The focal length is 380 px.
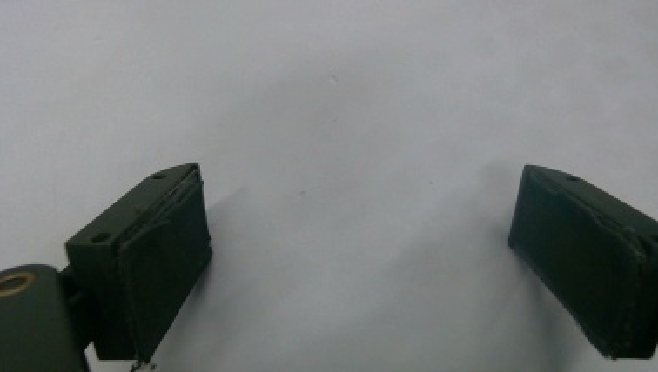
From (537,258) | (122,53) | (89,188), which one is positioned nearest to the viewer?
(537,258)

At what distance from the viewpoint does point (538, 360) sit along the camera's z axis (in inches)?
3.50

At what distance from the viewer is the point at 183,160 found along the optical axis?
11.3 cm

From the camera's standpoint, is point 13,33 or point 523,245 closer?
point 523,245

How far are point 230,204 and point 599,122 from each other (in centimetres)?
11.7

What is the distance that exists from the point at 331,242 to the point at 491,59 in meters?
0.085

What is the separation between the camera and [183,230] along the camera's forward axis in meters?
0.079

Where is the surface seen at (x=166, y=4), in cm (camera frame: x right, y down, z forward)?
(-6.0, -6.7, 14.1)

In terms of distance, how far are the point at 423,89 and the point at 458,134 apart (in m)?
0.020

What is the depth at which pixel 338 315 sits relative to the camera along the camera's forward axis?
0.308ft

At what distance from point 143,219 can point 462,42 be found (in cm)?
11.7

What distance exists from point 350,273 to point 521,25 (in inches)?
4.33

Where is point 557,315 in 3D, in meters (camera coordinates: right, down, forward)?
(0.058, 0.033, 0.093)

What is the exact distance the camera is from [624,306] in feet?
0.203

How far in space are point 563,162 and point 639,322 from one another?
61 millimetres

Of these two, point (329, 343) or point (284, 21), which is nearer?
point (329, 343)

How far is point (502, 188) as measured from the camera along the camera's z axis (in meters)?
0.108

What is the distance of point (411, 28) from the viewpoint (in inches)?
5.31

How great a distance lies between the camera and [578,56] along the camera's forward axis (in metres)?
0.129

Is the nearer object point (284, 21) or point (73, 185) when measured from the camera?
point (73, 185)

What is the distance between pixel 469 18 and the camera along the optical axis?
137mm

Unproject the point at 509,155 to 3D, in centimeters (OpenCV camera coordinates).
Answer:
(5.4, -0.9, 11.3)

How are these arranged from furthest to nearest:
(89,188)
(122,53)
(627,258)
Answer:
(122,53), (89,188), (627,258)
